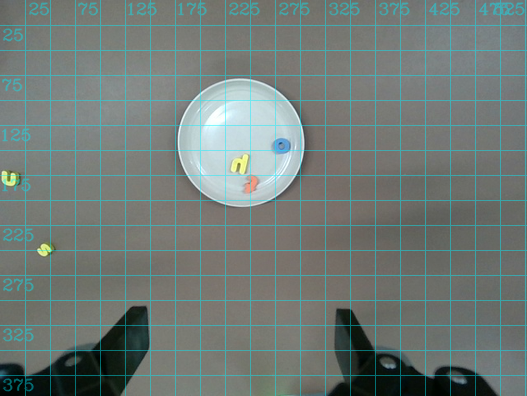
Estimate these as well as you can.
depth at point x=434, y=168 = 52.8 cm.
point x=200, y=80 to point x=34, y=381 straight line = 46.7 cm.
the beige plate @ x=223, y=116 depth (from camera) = 50.7 cm.
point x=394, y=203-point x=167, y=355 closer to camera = Point x=394, y=203.
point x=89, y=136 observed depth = 52.3 cm.
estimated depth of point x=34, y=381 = 10.3 cm.
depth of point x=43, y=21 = 48.1 cm.
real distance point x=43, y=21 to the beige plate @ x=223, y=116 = 30.6 cm.
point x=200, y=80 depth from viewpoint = 50.0 cm.
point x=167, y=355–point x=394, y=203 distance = 52.0 cm.
